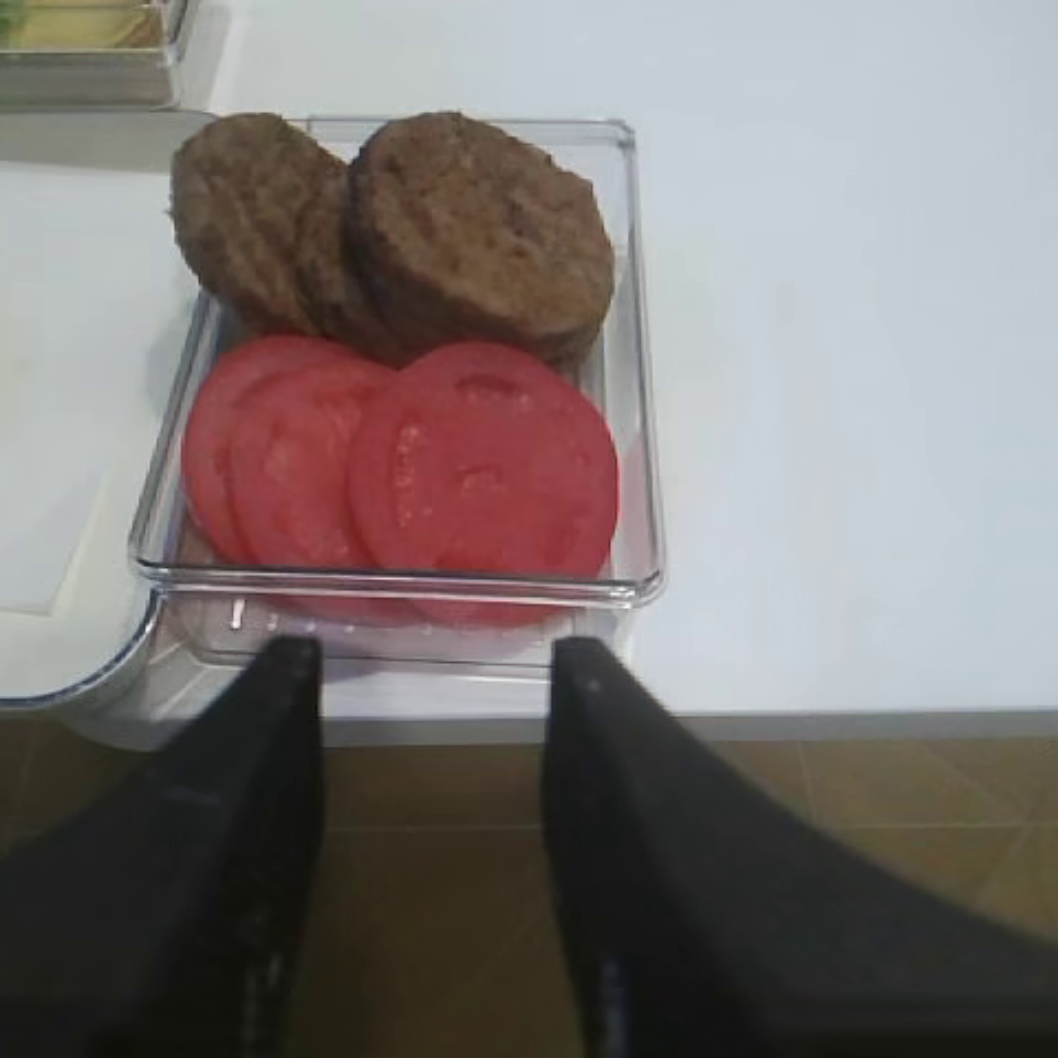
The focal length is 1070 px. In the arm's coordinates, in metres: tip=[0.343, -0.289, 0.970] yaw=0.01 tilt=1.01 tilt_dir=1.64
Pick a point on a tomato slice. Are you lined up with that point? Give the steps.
Tomato slice: at (483, 461)
Going straight down, the gripper lands at: (490, 1007)
Offset right in the picture ≈ 0.004 m
Offset up in the picture ≈ 0.134 m
Picture right, in the arm's axes = (cos(yaw), sin(yaw)) = (cos(0.01), sin(0.01)) = (1.000, 0.010)
Picture up, in the arm's axes = (-sin(yaw), cos(yaw)) = (-0.010, 1.000)
Move = offset right · picture right + offset up · picture up = 0.004 · (1.000, 0.010) + 0.134 · (-0.010, 1.000) = (0.003, 0.134) m
Goal = tip + move = (0.343, -0.289) + (0.003, 0.134) = (0.346, -0.155) m
Distance to move = √(0.003² + 0.134²) = 0.134 m
Lined up (within 0.02 m)? 0.134 ≥ 0.02, so no
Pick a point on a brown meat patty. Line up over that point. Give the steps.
Brown meat patty: at (479, 241)
Going straight down, the gripper lands at: (490, 1007)
Offset right in the picture ≈ 0.005 m
Offset up in the picture ≈ 0.204 m
Picture right, in the arm's axes = (cos(yaw), sin(yaw)) = (cos(0.01), sin(0.01)) = (1.000, 0.010)
Picture up, in the arm's axes = (-sin(yaw), cos(yaw)) = (-0.010, 1.000)
Move = offset right · picture right + offset up · picture up = 0.005 · (1.000, 0.010) + 0.204 · (-0.010, 1.000) = (0.003, 0.204) m
Goal = tip + move = (0.343, -0.289) + (0.003, 0.204) = (0.346, -0.085) m
Distance to move = √(0.003² + 0.204²) = 0.204 m
Lined up to begin with (within 0.02 m)? 0.204 ≥ 0.02, so no
